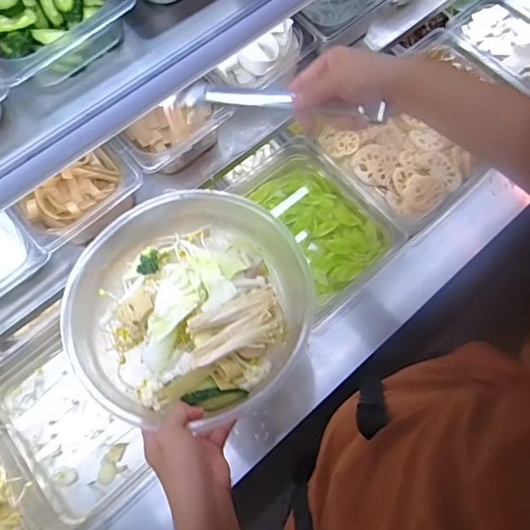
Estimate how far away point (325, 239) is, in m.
0.95
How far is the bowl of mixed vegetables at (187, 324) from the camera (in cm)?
63.5
